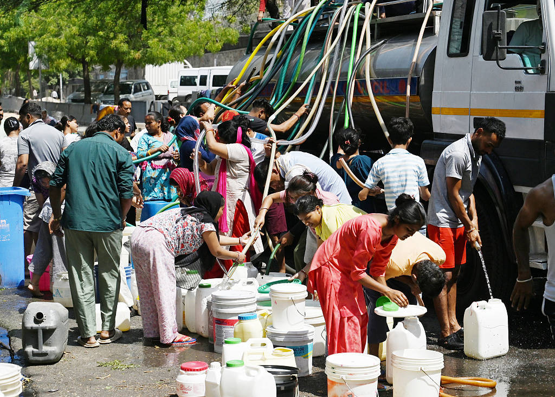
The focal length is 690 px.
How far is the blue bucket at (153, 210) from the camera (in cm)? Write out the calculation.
Endpoints: (140, 218), (169, 202)
Real size: about 41.1 cm
Apparent size = sqrt((169 - 140)^2 + (218 - 202)^2) = 33 px
Distance = focal length * real size / apparent size = 690 * 41.1 / 33 = 859.4 cm
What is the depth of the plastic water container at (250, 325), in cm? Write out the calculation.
Endpoints: (233, 328), (263, 328)
Real size: about 22.1 cm
Apparent size = 263 - 233 = 30 px
Distance = focal length * real size / apparent size = 690 * 22.1 / 30 = 508.3 cm
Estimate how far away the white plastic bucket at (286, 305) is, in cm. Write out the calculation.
Endpoints: (288, 283), (288, 328)
Real size: about 33.6 cm
Apparent size = 328 - 283 = 45 px
Distance = focal length * real size / apparent size = 690 * 33.6 / 45 = 515.2 cm
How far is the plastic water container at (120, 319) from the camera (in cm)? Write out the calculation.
Endpoints: (95, 317), (130, 317)
Real size: about 31.1 cm
Apparent size = 130 - 95 = 35 px
Distance = focal length * real size / apparent size = 690 * 31.1 / 35 = 613.1 cm
